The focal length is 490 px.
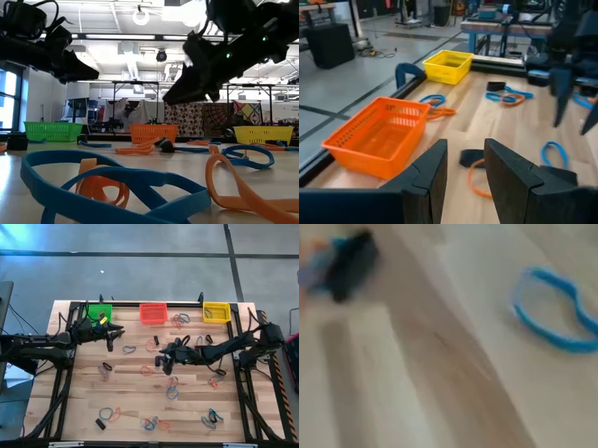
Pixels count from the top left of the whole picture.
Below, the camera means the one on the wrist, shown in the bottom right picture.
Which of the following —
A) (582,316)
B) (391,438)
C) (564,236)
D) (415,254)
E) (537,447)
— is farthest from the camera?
(415,254)

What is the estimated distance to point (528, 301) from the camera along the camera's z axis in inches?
11.78

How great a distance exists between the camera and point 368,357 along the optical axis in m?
0.29

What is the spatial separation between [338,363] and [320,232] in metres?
0.16

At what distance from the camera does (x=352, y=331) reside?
1.037 feet

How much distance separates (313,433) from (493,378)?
97 mm

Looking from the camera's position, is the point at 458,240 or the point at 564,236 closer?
the point at 564,236

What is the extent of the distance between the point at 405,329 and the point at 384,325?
1.5 centimetres

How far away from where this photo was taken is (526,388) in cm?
24.9

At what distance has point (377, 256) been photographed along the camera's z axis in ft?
1.20

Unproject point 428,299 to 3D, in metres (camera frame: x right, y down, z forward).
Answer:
(-0.011, -0.022, 0.322)

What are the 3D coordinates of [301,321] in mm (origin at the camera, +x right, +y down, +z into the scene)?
(-92, -8, 336)

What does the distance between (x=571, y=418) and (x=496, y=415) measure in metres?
0.04

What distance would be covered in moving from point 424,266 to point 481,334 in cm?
8.5

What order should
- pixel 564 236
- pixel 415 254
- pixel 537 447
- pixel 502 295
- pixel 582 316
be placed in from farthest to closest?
pixel 415 254 > pixel 564 236 > pixel 502 295 > pixel 582 316 > pixel 537 447

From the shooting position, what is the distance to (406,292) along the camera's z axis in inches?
13.11

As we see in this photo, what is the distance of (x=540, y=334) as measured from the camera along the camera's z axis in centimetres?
27.2

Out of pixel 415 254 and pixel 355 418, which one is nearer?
pixel 355 418

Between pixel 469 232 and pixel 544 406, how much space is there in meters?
0.17

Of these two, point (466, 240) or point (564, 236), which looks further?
point (466, 240)

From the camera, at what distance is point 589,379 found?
243 millimetres

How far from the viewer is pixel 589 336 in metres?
0.27

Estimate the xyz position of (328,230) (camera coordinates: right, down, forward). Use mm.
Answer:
(-91, -80, 415)
